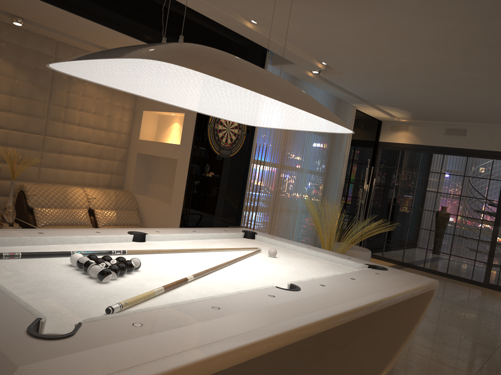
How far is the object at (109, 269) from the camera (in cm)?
185.2
